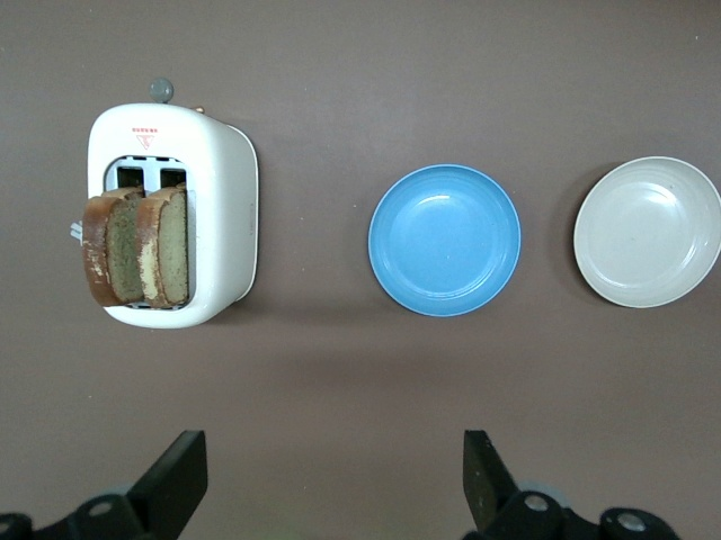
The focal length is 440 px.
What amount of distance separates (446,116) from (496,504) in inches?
20.77

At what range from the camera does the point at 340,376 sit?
62.2 centimetres

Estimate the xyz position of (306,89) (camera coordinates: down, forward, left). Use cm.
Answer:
(-23.8, 55.7, 7.3)

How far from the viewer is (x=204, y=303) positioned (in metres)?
0.441

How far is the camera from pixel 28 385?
623 millimetres

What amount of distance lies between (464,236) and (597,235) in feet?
0.580

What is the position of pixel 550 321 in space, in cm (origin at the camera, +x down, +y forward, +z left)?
(6.5, 60.9, -26.1)

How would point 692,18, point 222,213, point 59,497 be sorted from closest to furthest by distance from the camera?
point 222,213 < point 692,18 < point 59,497

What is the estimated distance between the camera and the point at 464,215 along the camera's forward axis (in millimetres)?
578

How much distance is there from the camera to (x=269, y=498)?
0.654 meters

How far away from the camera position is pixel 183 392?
24.63 inches

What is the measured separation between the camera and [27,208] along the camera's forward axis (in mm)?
581

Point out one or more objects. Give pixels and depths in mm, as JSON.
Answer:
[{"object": "beige plate", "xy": [647, 232], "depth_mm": 581}]

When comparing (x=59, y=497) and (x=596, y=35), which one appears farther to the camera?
(x=59, y=497)

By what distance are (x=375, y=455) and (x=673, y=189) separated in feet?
1.808

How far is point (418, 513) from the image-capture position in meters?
0.658

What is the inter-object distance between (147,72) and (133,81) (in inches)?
0.83

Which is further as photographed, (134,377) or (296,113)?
(134,377)
